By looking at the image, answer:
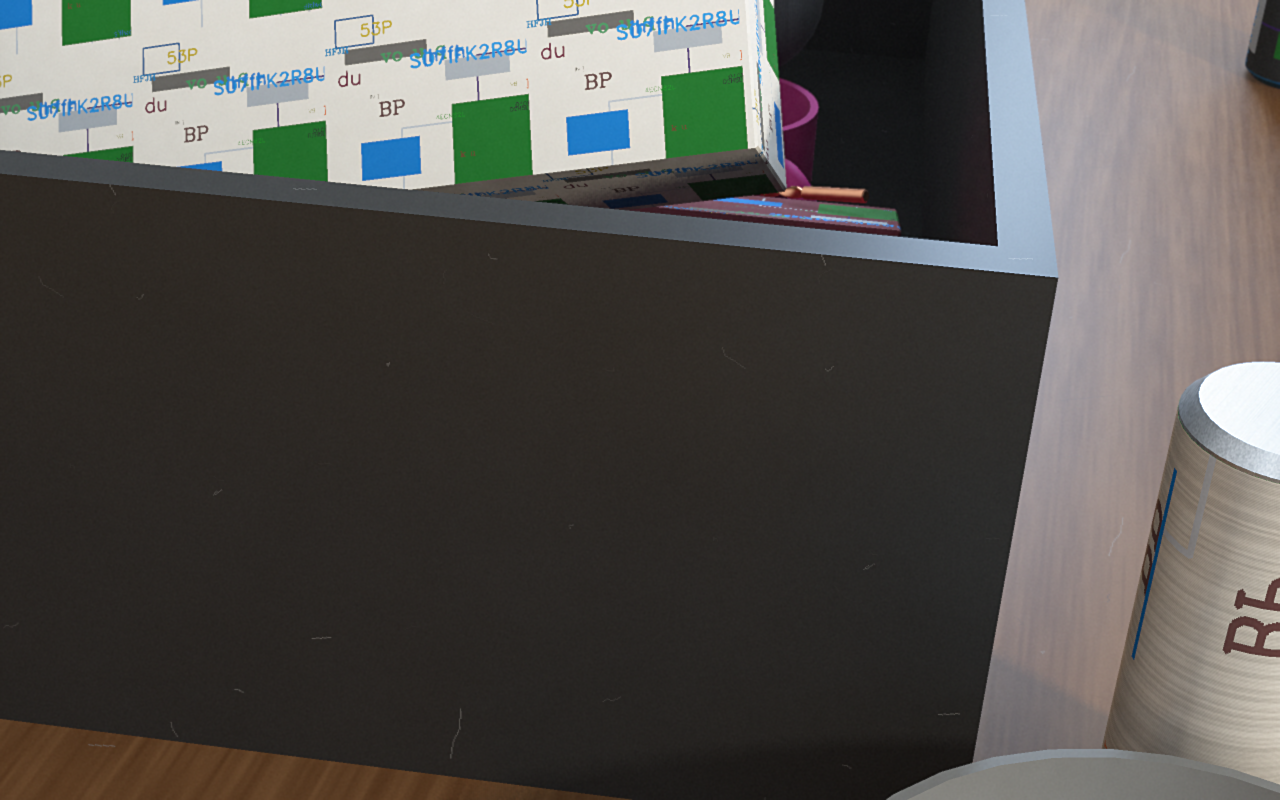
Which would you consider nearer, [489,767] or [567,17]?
[489,767]

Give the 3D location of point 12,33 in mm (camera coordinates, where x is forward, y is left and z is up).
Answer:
(596, 201, 118)

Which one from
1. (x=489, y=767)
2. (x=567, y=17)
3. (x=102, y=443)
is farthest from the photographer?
(x=567, y=17)

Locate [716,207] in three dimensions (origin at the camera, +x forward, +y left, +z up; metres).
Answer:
(0.628, -0.026, 0.065)

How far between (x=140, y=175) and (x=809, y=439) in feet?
0.556

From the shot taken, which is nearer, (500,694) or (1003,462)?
(1003,462)

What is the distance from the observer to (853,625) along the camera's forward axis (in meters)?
0.466

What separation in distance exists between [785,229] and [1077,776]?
0.148m

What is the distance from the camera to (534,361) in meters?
0.440

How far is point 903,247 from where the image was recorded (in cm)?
42.0

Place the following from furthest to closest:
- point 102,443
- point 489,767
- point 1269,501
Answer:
point 489,767
point 102,443
point 1269,501

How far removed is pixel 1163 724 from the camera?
1.521 ft

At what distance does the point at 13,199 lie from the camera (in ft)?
1.433

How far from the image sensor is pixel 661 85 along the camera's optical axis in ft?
1.779

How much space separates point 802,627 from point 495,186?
0.173 meters

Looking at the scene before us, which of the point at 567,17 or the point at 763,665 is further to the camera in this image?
the point at 567,17

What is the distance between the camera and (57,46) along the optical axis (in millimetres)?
591

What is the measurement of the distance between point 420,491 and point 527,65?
6.03 inches

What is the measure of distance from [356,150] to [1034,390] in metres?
0.235

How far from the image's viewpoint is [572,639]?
481mm

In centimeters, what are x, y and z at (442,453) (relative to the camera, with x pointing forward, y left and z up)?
(45.7, 4.9, -1.3)

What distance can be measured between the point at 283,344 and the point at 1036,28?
0.713 meters

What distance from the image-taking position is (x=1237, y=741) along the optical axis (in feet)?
1.491
